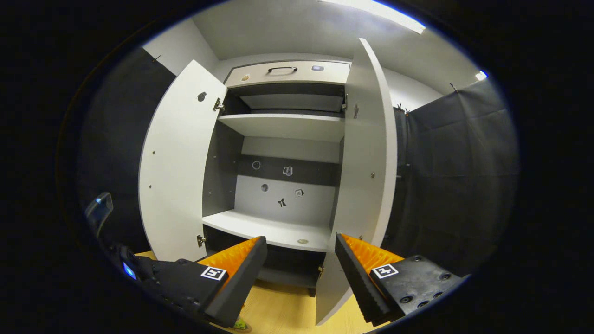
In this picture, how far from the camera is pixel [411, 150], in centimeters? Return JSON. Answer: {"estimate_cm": 90.1}
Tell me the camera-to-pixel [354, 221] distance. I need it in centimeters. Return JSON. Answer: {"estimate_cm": 22.2}
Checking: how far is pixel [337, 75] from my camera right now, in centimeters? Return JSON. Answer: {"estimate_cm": 41.8}
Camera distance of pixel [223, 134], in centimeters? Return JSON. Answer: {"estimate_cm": 55.7}
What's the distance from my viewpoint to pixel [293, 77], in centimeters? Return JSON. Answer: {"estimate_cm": 43.7}
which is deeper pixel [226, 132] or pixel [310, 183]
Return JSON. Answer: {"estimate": "pixel [310, 183]"}
